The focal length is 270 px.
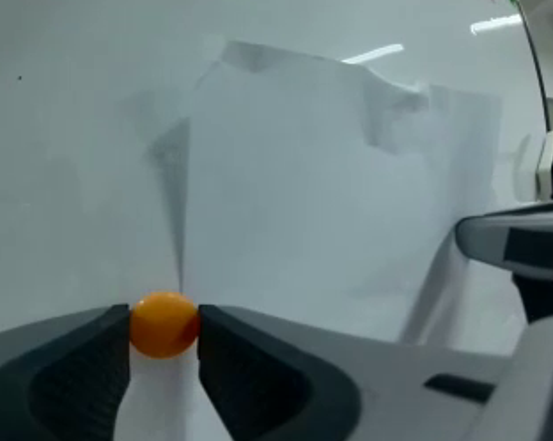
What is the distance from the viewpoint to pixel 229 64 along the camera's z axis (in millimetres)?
115

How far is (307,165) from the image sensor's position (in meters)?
0.139

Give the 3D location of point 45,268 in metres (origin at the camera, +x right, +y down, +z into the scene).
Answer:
(-0.093, 0.025, 0.084)

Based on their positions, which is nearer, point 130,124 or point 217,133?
point 130,124

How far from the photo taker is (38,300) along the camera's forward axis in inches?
3.32

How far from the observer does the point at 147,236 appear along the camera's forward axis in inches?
4.08

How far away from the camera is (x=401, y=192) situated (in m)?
0.166

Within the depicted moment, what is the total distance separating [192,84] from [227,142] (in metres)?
0.033

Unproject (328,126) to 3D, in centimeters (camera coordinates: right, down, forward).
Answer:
(3.1, -5.0, 14.9)

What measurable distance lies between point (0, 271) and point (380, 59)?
23.5 centimetres

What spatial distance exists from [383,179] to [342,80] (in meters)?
0.061

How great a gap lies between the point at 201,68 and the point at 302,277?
4.60 inches

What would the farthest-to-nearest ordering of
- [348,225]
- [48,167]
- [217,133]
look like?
[348,225], [217,133], [48,167]

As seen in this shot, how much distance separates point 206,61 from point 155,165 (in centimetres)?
5.6

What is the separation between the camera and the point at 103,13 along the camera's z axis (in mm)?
79

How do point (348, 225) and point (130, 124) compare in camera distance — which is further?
point (348, 225)

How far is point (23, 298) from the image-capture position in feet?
0.266

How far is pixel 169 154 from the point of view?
10.3 cm

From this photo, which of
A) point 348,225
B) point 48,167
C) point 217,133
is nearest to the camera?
point 48,167

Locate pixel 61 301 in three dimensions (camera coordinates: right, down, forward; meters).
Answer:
(-0.088, 0.040, 0.089)

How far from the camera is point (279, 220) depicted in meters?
0.135

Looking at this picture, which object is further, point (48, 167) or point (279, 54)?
point (279, 54)

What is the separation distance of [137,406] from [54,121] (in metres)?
0.147
